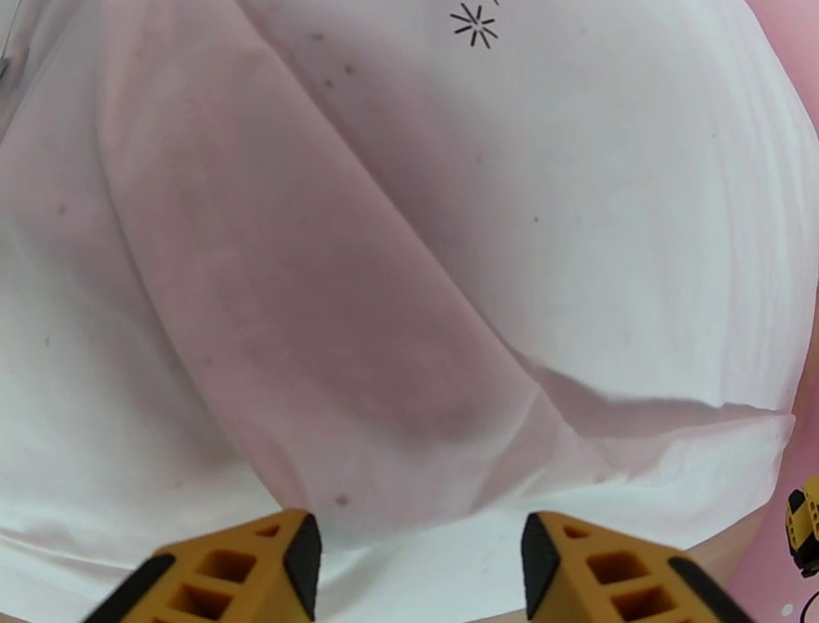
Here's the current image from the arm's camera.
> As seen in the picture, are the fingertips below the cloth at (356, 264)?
yes
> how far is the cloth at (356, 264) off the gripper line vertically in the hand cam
up 4.7 centimetres
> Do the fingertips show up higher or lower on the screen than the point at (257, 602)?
higher
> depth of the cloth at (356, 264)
about 10.9 centimetres
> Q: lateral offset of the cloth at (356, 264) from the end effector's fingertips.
left 1.7 centimetres
